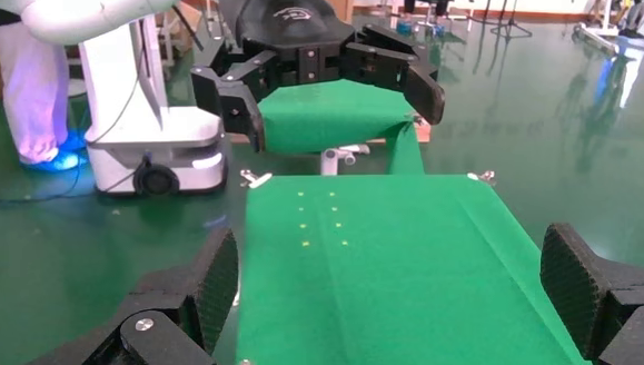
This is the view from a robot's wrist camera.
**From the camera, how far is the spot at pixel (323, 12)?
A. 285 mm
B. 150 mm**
A

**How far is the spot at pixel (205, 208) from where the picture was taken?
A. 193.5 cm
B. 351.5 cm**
A

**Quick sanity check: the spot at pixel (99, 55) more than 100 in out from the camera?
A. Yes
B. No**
B

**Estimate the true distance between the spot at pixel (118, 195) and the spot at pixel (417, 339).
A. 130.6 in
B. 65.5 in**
B

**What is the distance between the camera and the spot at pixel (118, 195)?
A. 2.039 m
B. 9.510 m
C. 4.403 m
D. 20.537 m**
A

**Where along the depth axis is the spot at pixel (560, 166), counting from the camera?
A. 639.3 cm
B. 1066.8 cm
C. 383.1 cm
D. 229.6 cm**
D

